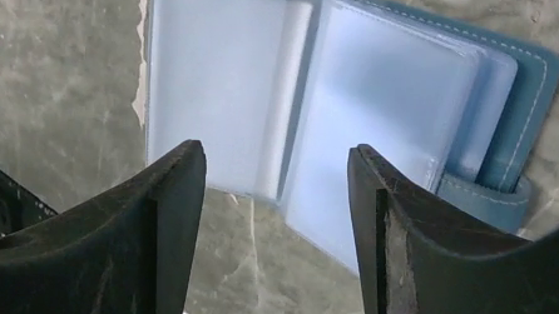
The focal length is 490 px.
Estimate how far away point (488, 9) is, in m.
0.154
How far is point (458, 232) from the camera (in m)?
0.078
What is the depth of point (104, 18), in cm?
26.9
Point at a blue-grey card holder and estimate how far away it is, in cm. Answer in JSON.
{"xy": [278, 68], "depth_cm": 19.3}
